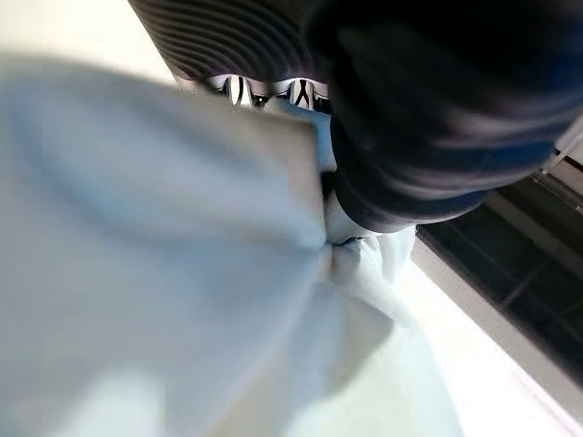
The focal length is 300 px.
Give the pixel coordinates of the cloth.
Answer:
[172,306]

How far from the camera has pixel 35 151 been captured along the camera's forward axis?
0.295ft

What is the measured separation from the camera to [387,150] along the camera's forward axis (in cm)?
6.4

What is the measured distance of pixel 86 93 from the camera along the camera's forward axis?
87 millimetres

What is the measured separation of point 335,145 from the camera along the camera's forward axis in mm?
80

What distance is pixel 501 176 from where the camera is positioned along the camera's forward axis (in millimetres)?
66

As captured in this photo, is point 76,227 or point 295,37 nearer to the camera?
point 295,37

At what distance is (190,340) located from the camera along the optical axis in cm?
9.9

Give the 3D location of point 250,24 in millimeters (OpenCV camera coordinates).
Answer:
(-8, -40, 65)

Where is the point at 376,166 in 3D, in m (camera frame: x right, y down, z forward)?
(0.020, -0.012, 0.069)

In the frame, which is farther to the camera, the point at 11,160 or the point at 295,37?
the point at 11,160

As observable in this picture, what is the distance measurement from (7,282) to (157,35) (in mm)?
80

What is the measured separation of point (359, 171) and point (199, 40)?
48 millimetres

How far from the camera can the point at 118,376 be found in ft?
0.30

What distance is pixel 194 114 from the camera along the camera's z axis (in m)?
0.09

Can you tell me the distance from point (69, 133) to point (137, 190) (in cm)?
2.3
